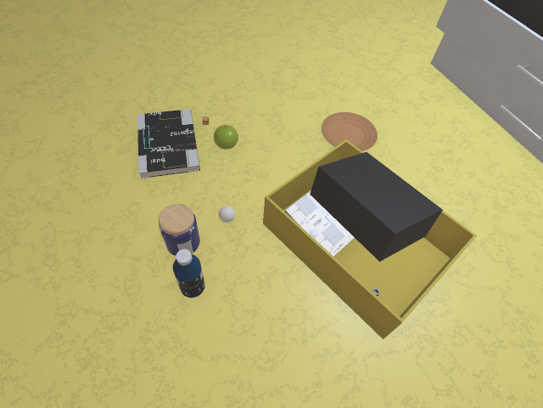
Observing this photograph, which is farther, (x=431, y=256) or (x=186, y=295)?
(x=431, y=256)

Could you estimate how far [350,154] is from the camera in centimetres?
100.5

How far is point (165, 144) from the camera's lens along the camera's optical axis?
3.527ft

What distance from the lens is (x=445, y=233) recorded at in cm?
90.4

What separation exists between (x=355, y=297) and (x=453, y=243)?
30.3 centimetres

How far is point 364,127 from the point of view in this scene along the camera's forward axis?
3.906ft

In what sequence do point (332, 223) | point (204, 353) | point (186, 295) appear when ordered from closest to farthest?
point (204, 353), point (186, 295), point (332, 223)

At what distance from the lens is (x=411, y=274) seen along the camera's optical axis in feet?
2.968

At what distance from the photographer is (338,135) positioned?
3.838 ft

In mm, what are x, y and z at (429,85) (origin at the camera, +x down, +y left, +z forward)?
(-441, -590, 1359)

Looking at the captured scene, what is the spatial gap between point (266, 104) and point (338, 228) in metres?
0.563

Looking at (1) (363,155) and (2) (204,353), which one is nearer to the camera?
(2) (204,353)

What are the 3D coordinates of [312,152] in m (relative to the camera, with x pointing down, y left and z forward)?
(-0.159, -0.127, 1.125)

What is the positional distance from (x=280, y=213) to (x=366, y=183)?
208mm

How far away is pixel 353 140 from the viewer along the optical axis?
1.161 m

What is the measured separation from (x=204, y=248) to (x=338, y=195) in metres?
0.359

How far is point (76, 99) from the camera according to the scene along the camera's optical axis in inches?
47.10

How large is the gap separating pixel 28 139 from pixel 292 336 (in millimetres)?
950

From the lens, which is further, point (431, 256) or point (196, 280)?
point (431, 256)

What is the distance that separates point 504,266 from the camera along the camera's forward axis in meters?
0.937

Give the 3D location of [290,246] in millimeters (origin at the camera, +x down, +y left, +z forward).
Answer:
(107, -48, 914)

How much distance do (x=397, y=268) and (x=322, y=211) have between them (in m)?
0.236

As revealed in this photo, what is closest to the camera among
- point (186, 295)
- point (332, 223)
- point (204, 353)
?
point (204, 353)
